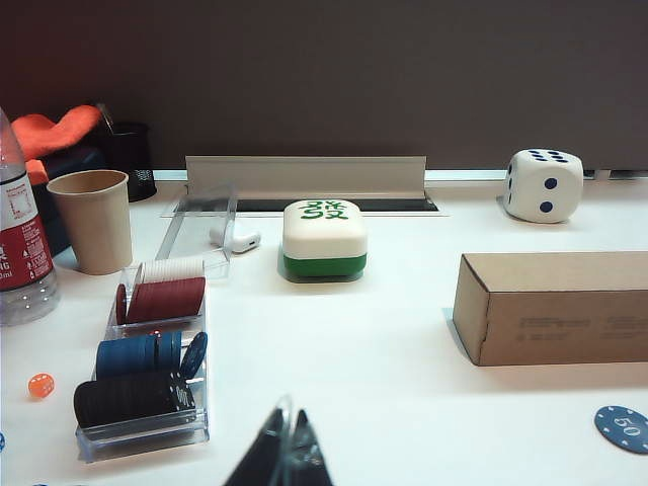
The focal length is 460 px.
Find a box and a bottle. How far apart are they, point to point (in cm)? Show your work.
Box: pixel (553, 307), depth ~ 34.1 cm
Bottle: pixel (19, 253), depth ~ 37.6 cm
Difference in the image plane ~ 42.0 cm
Depth difference = 37.6 - 34.1 = 3.5 cm
Straight-line distance = sqrt(difference in the image plane**2 + depth difference**2) = sqrt(42.0**2 + 3.5**2) = 42.1 cm
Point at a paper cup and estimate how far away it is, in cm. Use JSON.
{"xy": [92, 220], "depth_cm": 44.7}
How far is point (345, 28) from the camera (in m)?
0.647
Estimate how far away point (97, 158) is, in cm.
57.5
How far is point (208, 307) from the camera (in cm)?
42.8
